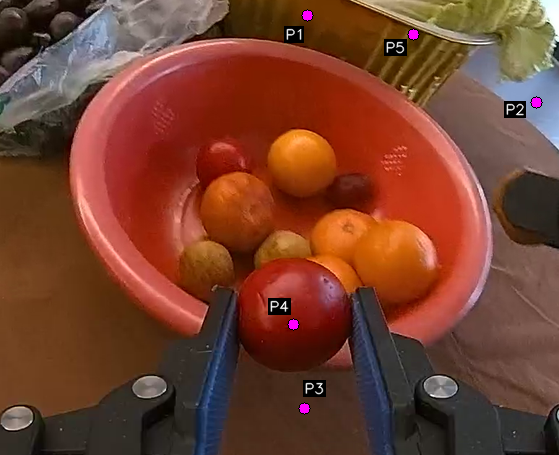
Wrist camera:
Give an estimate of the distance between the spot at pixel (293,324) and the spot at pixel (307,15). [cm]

21.6 cm

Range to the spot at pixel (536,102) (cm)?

167.4 cm

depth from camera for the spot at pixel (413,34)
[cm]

25.1 cm

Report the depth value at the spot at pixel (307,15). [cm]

25.6 cm

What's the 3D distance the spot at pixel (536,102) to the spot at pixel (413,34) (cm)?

181.7 cm

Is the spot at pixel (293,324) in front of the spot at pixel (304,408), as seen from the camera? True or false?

true

